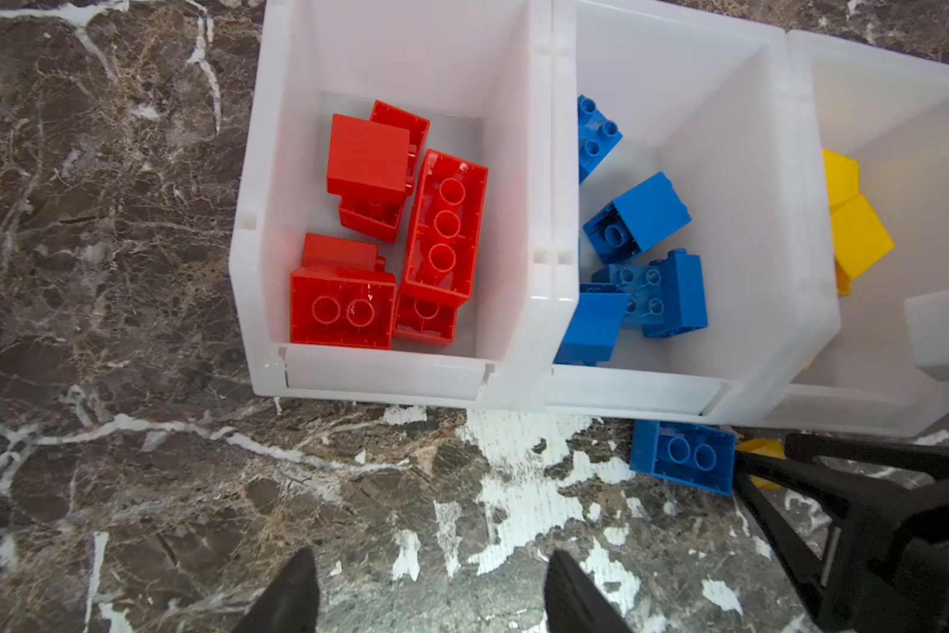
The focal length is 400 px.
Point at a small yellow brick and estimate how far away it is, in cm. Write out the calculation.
Location: (862, 244)
Opposite edges: (837, 209), (873, 264)
Span in pixels = sqrt((873 - 837)^2 + (264 - 209)^2) = 66 px
Physical span ≈ 3.2 cm
Distance from the camera = focal length * physical span / span in pixels = 400 * 3.2 / 66 = 19.4 cm
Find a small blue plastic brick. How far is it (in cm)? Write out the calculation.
Location: (679, 452)
Opposite edges: (633, 439), (733, 465)
Span in pixels = sqrt((733 - 633)^2 + (465 - 439)^2) = 103 px
Physical span ≈ 5.4 cm
Distance from the camera = focal length * physical span / span in pixels = 400 * 5.4 / 103 = 21.0 cm
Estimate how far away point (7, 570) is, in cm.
18.4
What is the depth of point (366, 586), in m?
0.204
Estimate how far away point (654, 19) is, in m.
0.185
